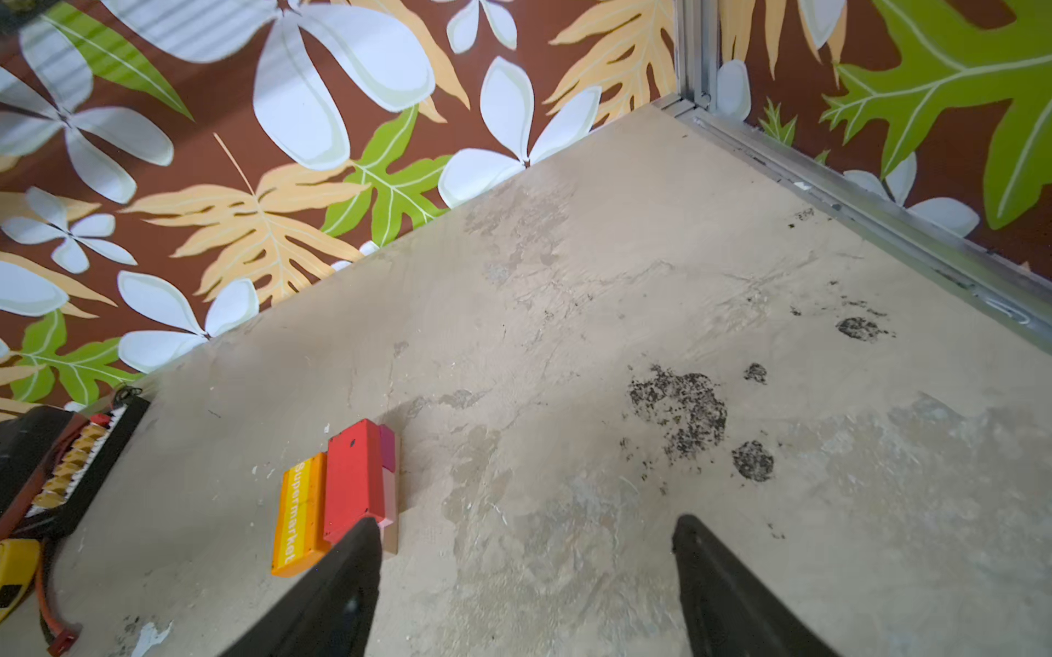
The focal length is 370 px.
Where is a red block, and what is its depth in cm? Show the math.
Location: (356, 450)
Edge pixels: (326, 481), (382, 483)
Size in the image = √((382 − 326)² + (483 − 481)²) = 56 px
True size ≈ 3.4 cm
Distance = focal length × true size ÷ size in the image = 370 × 3.4 ÷ 56 = 22.5 cm
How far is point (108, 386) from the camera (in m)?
0.543
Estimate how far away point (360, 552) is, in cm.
8.2
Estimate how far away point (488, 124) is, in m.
0.440
